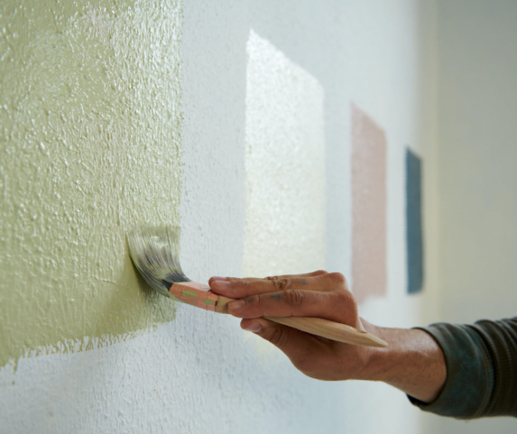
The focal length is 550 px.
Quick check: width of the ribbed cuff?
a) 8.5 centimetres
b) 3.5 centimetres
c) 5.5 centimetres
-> a) 8.5 centimetres
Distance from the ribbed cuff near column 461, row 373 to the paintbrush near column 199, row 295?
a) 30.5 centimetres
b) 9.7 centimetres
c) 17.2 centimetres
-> a) 30.5 centimetres
